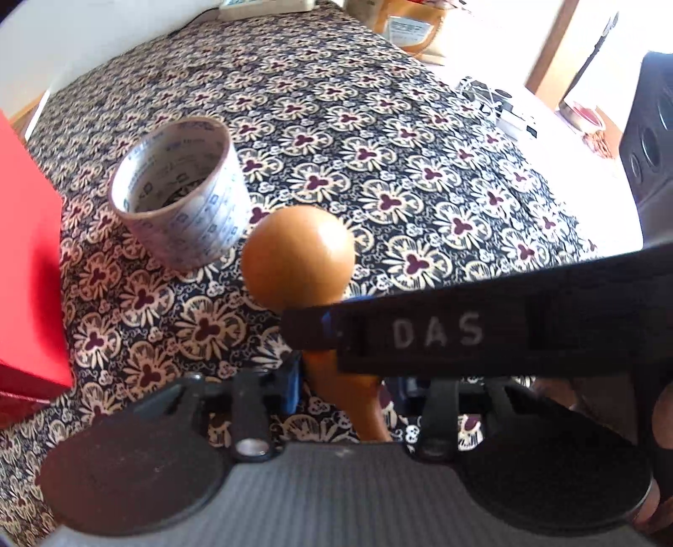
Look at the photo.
Depth estimate for the white printed tape roll at (181, 211), please.
Answer:
Approximately 5.4 inches.
Check which of pixel (279, 106) and pixel (525, 49) is farther from the camera.
Answer:
Pixel (525, 49) sits farther back.
Looking at this photo, is pixel (423, 272) farther from the camera than pixel (232, 25)?
Answer:
No.
Is the camera more than 8 inches away from pixel (585, 198)?
Answer:
Yes.
Which lies at the greater depth: pixel (197, 120) or pixel (207, 60)?
Answer:
Pixel (207, 60), by depth.
Estimate the distance that separates pixel (232, 25) and the white printed tape roll at (181, 211).
Answer:
Straight line: 17.8 inches.
